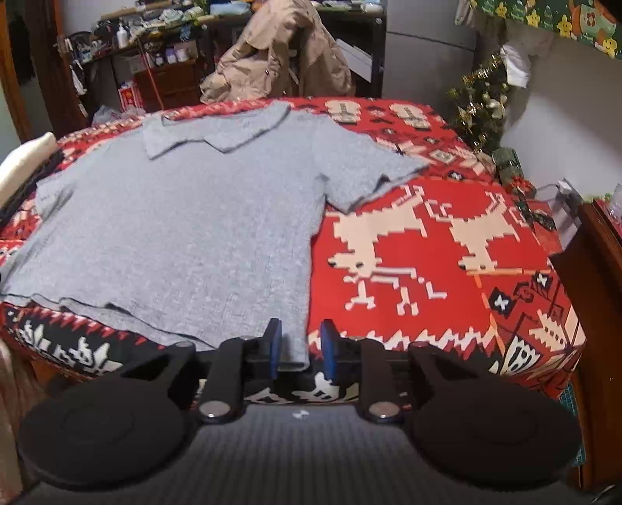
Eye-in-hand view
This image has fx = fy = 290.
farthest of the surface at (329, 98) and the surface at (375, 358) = surface at (329, 98)
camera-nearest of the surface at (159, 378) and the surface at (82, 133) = surface at (159, 378)
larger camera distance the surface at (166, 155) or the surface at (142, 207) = surface at (166, 155)
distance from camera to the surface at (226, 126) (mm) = 427
